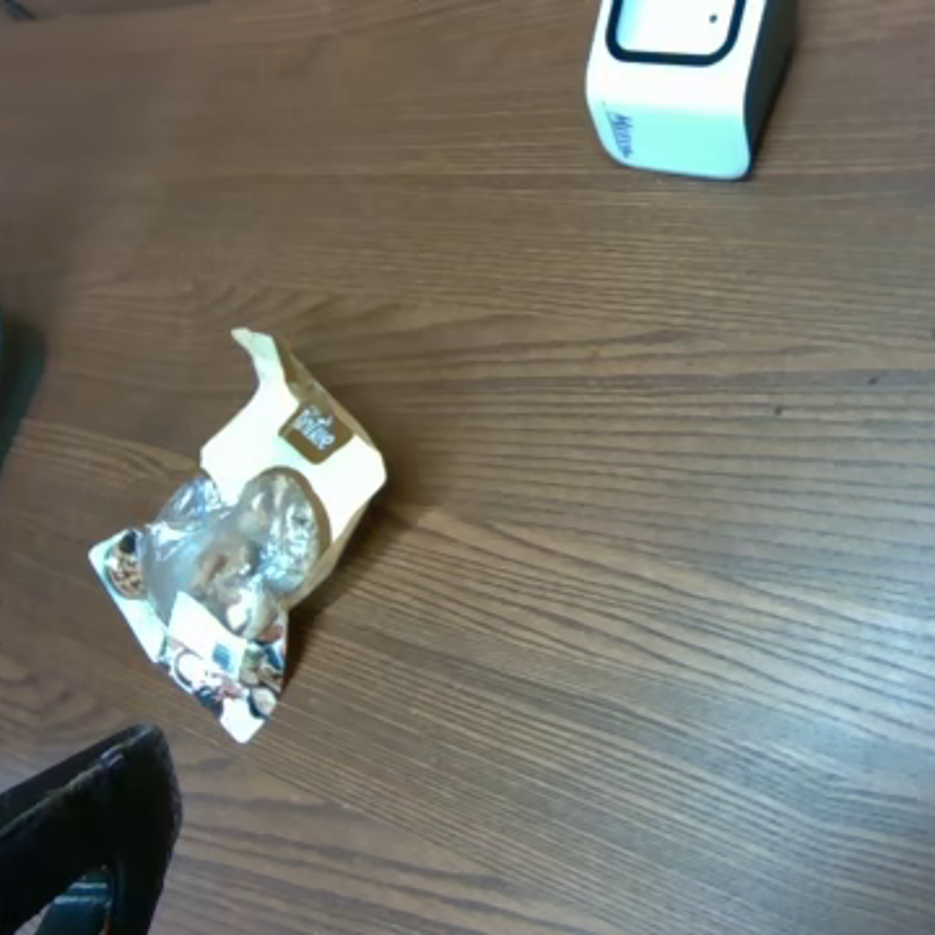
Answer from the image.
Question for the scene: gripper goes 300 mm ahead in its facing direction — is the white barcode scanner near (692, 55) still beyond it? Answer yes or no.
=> yes
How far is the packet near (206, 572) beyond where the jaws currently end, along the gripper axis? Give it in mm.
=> About 326 mm along the axis.
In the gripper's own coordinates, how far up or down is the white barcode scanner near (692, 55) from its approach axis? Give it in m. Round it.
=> The gripper should go 0.08 m up.
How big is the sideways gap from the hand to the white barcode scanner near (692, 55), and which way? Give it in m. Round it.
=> 0.05 m right, roughly.
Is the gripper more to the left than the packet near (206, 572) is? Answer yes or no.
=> no
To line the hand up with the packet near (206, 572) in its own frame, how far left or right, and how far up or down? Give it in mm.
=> Move the gripper 208 mm left and 178 mm down.
